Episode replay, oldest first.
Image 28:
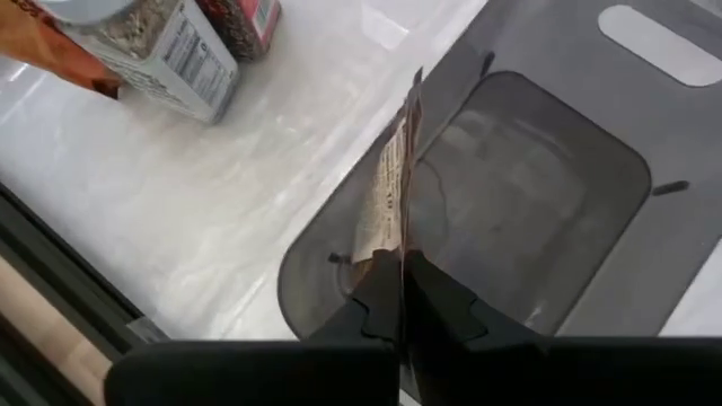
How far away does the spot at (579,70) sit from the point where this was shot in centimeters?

19.9 cm.

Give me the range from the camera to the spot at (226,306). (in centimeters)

21.5 cm.

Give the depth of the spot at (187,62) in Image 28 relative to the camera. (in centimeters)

17.7 cm.

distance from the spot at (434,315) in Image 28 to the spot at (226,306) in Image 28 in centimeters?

17.8 cm.

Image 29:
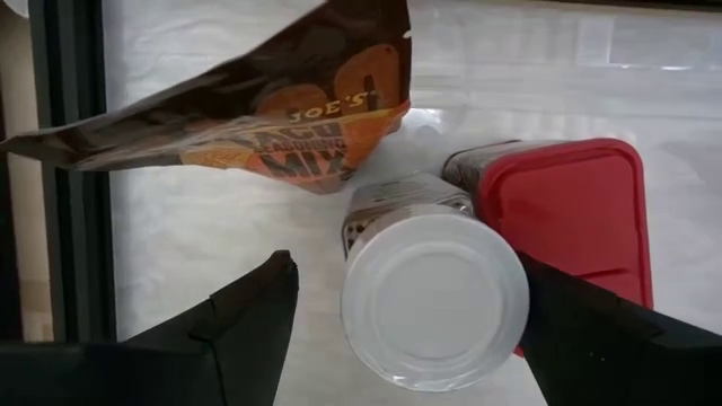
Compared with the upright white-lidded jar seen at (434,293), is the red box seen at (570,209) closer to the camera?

Nope.

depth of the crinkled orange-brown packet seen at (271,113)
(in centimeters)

8.1 cm.

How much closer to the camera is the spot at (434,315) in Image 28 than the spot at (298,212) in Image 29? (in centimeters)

12.4 cm.

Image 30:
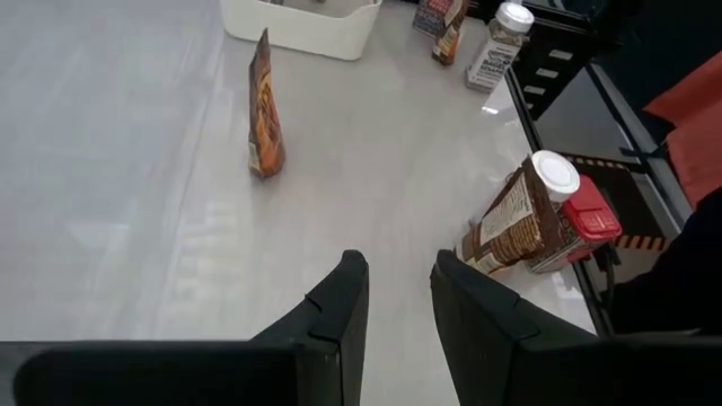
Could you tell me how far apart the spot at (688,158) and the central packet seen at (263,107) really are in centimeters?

213.1 cm.

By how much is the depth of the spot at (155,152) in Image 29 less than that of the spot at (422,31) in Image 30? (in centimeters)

48.4 cm.

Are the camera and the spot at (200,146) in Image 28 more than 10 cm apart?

Yep.

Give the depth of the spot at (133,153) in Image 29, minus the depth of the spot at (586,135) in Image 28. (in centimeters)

-13.5 cm.

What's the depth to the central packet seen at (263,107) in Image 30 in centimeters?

29.8 cm.

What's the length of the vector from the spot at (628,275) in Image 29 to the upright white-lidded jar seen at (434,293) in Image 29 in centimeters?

7.0 cm.

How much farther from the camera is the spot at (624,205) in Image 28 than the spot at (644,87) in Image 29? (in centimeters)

3.6 cm.

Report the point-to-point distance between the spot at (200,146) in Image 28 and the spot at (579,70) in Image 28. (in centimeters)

22.8 cm.

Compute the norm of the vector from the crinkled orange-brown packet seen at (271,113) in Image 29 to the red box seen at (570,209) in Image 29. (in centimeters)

8.8 cm.

